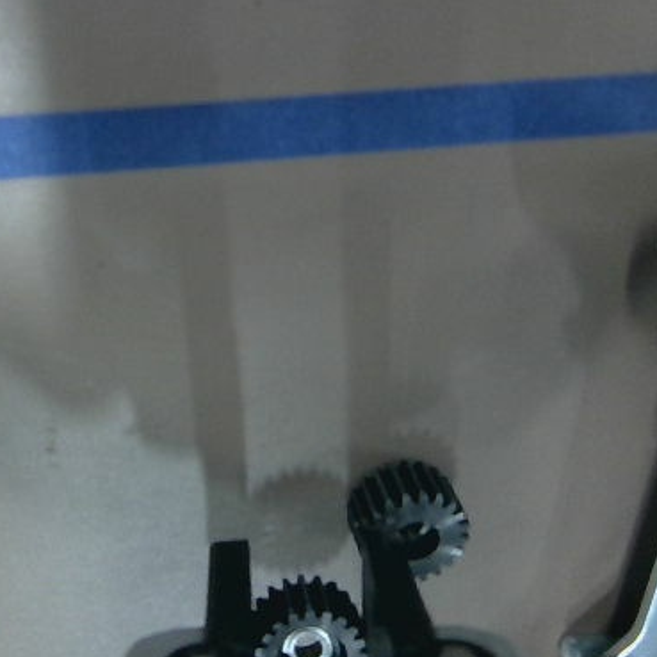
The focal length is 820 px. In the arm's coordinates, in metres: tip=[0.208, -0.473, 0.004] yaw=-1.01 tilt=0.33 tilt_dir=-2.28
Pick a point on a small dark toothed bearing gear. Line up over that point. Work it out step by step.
Small dark toothed bearing gear: pixel (405, 499)
Where the gripper would land: (305, 592)
Gap right in the picture ≈ 0.017 m
Gap up in the picture ≈ 0.023 m
Picture right, in the arm's axes = (cos(yaw), sin(yaw)) = (cos(-1.01), sin(-1.01)) = (0.532, -0.847)
Picture up, in the arm's axes = (-sin(yaw), cos(yaw)) = (0.847, 0.532)
Move = gap right · picture right + gap up · picture up = 0.017 · (0.532, -0.847) + 0.023 · (0.847, 0.532) = (0.029, -0.002) m
New position = tip + move = (0.208, -0.473) + (0.029, -0.002) = (0.237, -0.475) m
Distance to move = √(0.029² + (-0.002)²) = 0.029 m
Already lined up (within 0.02 m)? 0.029 ≥ 0.02, so no
